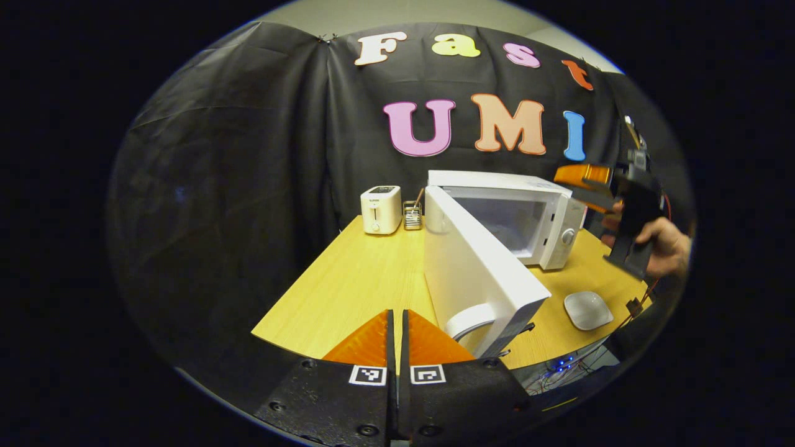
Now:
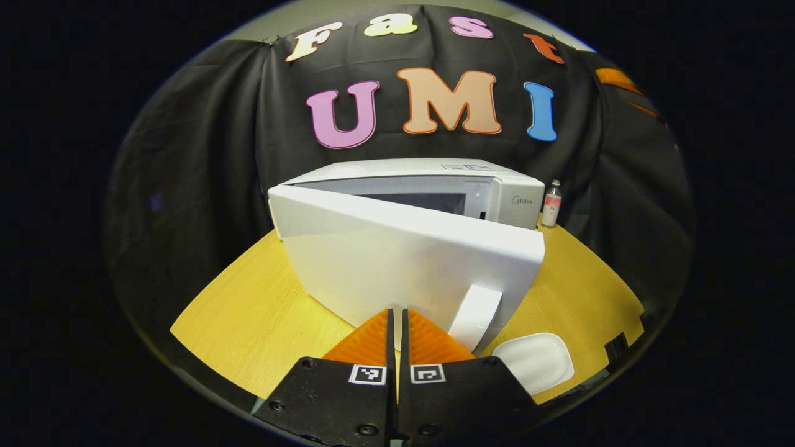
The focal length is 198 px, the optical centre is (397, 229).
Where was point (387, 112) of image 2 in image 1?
[461, 130]
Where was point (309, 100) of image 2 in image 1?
[386, 108]
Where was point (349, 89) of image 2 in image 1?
[427, 104]
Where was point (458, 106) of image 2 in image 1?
[516, 130]
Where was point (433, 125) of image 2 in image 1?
[497, 145]
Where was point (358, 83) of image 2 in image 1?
[436, 100]
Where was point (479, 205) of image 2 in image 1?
[553, 210]
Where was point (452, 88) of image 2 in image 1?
[512, 114]
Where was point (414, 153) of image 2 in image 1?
[480, 165]
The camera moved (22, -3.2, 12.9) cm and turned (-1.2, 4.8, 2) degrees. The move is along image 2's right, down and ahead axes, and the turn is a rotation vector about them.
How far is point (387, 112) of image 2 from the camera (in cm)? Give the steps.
Same point in image 1: (461, 130)
Lens distortion: too large to triangulate
Depth by eye ~ 56.4 cm
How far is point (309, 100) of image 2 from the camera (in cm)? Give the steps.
Same point in image 1: (386, 108)
Lens distortion: too large to triangulate
Depth by eye ~ 56.8 cm
